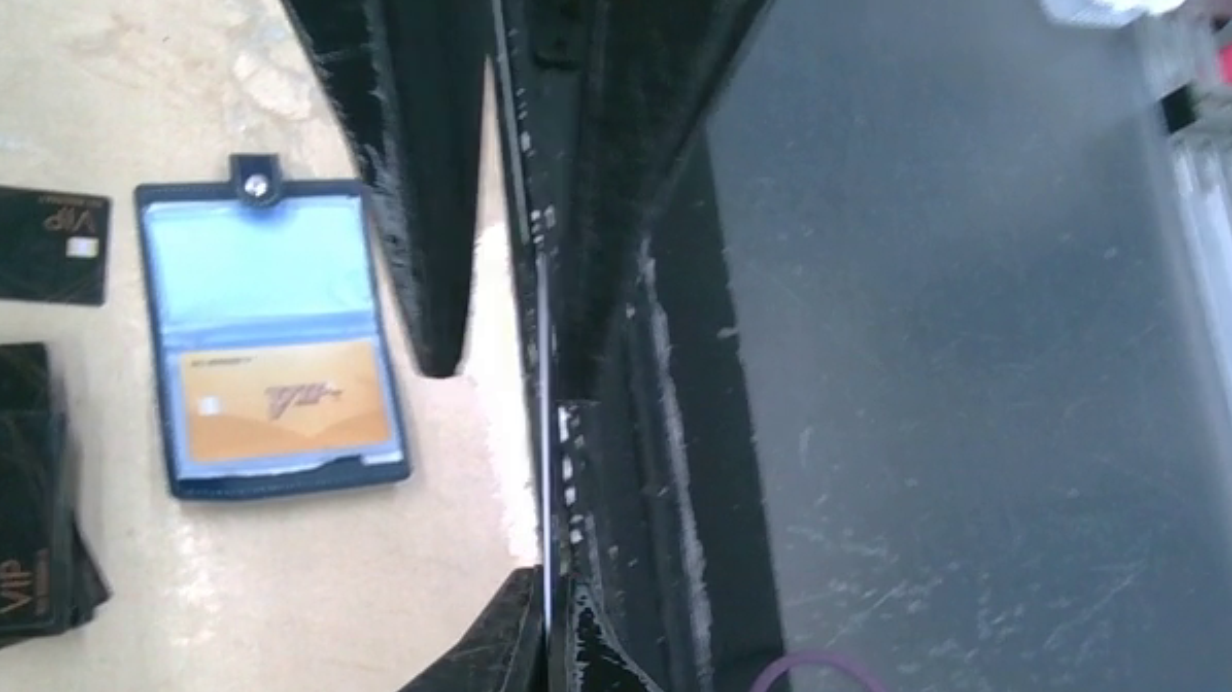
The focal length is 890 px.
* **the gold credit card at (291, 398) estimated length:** 3.4 in
